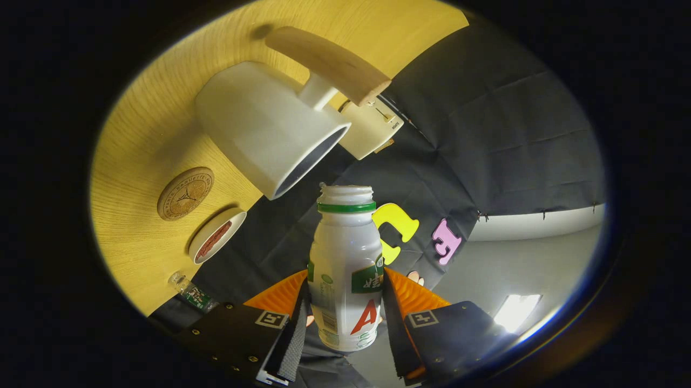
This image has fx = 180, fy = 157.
The estimated depth of the surface at (220, 236) from the camera is 0.34 metres.
Between the white cup at (267, 126) and the surface at (220, 211), the one that comes first in depth is the white cup at (267, 126).
The distance between the lens and the surface at (230, 259) is 0.64 metres.
Going straight from the white cup at (267, 126) to the small white bottle at (345, 269) covers 0.11 metres.
Of the two, the surface at (326, 108) and the surface at (480, 101), the one nearest the camera is the surface at (326, 108).
From the lens, the small white bottle at (345, 269) is about 0.10 metres away.
